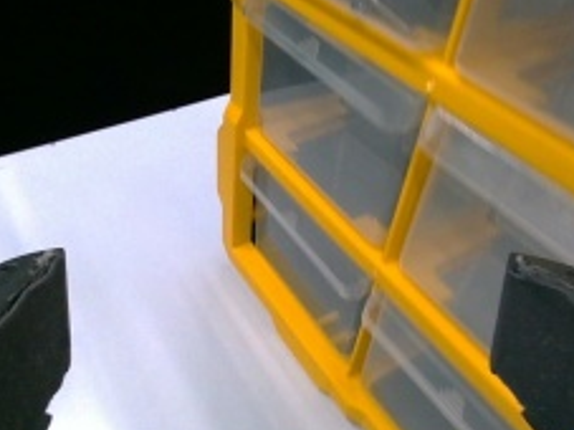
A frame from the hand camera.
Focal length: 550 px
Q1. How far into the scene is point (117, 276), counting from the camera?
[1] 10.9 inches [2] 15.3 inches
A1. [2]

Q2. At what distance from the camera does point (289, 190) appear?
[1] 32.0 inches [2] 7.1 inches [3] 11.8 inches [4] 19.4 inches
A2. [3]

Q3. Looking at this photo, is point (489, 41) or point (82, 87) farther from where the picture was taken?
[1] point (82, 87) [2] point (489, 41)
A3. [1]

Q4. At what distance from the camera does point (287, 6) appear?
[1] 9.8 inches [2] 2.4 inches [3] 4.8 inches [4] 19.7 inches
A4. [1]

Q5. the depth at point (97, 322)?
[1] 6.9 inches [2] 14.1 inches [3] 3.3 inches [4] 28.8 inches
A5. [2]

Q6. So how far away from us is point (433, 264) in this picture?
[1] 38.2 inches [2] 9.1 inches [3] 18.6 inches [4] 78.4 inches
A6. [2]

